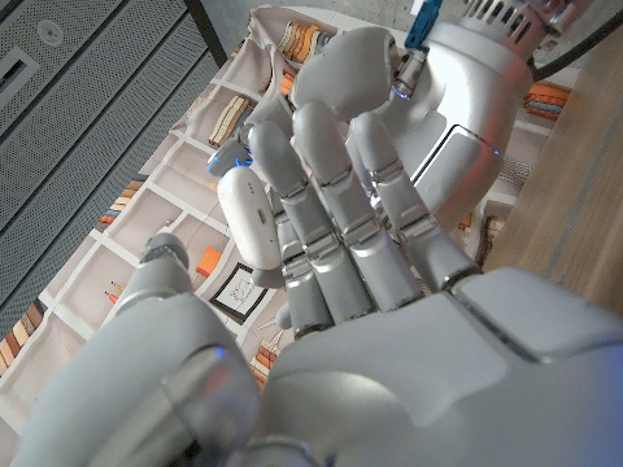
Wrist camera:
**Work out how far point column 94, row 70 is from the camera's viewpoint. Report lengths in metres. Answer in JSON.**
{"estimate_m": 1.196}

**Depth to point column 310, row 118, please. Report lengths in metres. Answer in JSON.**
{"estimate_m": 0.097}

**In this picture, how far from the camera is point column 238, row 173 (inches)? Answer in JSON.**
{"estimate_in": 6.7}

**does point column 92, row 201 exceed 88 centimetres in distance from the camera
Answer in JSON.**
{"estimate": true}

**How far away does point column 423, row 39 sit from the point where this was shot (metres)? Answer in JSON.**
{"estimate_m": 0.173}

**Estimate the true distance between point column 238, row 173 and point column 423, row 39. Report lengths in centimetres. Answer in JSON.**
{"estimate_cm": 13.2}

